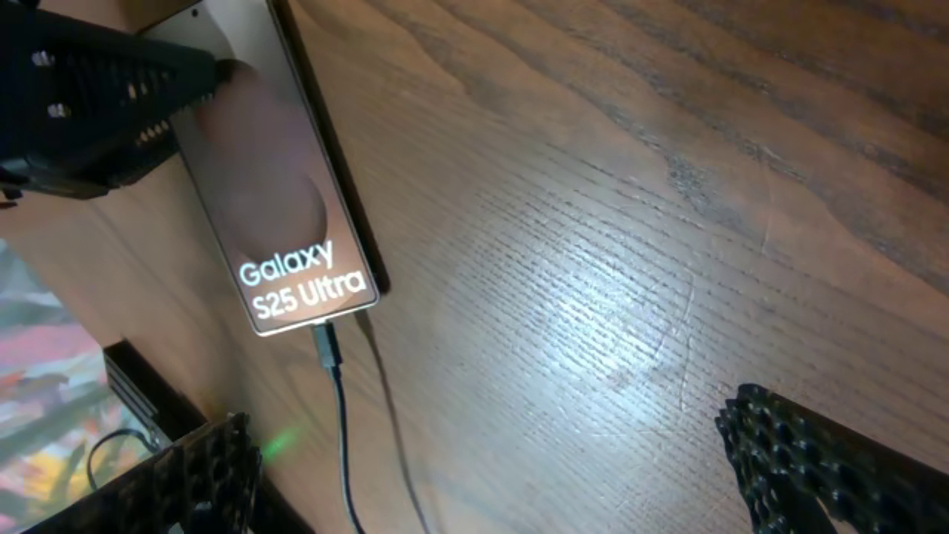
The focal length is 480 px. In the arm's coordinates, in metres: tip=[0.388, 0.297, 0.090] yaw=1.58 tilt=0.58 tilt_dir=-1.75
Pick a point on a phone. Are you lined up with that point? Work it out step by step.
Phone: pixel (258, 160)
Going straight down, the gripper lands at: (620, 290)
Error right in the image ≈ -0.180 m
Error up in the image ≈ 0.036 m
Image right, in the arm's axes = (cos(yaw), sin(yaw)) = (cos(1.58), sin(1.58)) = (-0.009, 1.000)
Image up, in the arm's axes = (-sin(yaw), cos(yaw)) = (-1.000, -0.009)
Move = error right × image right + error up × image up = -0.180 × (-0.009, 1.000) + 0.036 × (-1.000, -0.009) = (-0.034, -0.180) m
New position = tip + move = (0.388, 0.297) + (-0.034, -0.180) = (0.354, 0.117) m
Distance to move = √((-0.034)² + (-0.180)²) = 0.183 m
Lined up (within 0.02 m)? 0.183 ≥ 0.02, so no
